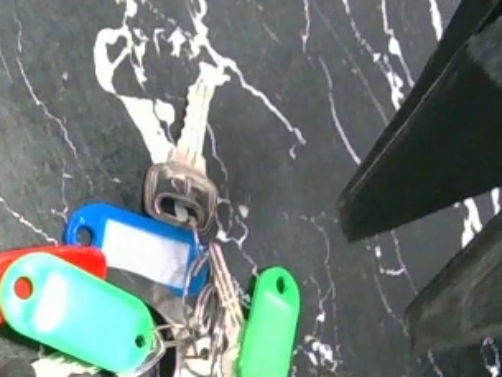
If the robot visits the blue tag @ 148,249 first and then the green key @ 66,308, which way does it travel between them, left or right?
left

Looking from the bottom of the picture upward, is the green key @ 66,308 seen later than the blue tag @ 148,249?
no

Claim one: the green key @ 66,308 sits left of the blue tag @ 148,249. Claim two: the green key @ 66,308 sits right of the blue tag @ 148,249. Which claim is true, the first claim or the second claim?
the first claim

